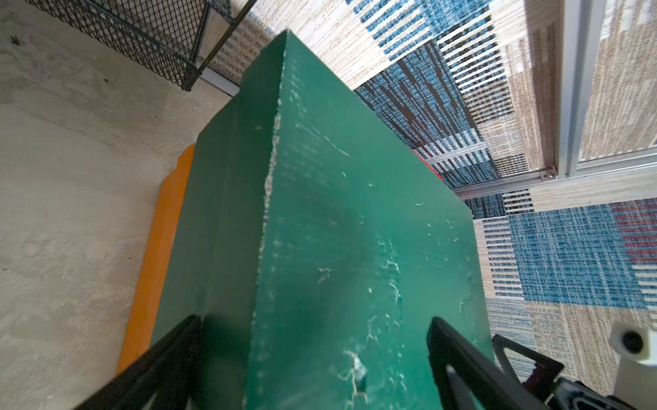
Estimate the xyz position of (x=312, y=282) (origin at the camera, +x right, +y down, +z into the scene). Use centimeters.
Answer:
(-0.2, 2.9, 8.4)

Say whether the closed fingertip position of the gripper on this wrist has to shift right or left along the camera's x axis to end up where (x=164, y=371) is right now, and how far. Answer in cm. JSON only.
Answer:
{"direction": "left", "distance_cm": 4.7}

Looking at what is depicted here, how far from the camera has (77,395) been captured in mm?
193

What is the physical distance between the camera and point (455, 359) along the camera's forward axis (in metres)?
0.08

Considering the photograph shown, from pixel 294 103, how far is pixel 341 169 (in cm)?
3.6

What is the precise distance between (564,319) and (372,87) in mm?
687

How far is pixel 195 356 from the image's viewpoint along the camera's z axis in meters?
0.09

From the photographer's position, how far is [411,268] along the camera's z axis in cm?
15.7

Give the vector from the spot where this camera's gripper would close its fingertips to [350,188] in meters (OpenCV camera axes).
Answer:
(0.016, -0.055, 0.022)

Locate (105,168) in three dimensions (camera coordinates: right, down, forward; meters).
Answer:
(-0.214, -0.028, 0.232)

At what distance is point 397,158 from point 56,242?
0.29 m

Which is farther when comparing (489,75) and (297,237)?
(489,75)

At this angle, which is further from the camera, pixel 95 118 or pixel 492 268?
pixel 492 268

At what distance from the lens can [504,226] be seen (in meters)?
0.67

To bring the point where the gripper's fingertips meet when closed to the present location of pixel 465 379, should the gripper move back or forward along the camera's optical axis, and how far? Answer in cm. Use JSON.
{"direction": "back", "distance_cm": 2.1}

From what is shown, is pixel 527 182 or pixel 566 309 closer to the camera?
pixel 566 309

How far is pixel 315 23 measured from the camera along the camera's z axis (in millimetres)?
297

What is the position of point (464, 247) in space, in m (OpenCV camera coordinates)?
(0.164, 0.051, 0.256)

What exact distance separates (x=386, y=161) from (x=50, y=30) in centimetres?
33.9

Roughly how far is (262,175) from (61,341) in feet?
0.83

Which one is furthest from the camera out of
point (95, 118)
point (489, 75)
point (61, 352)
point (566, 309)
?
point (566, 309)

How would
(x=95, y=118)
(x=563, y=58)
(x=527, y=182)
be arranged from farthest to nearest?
(x=527, y=182)
(x=563, y=58)
(x=95, y=118)

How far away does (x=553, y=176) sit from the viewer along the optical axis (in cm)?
59.3

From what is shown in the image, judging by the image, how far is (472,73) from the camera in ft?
1.18

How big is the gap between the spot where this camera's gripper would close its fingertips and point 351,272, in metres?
0.03

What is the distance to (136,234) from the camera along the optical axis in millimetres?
240

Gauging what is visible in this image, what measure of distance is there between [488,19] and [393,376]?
1.251ft
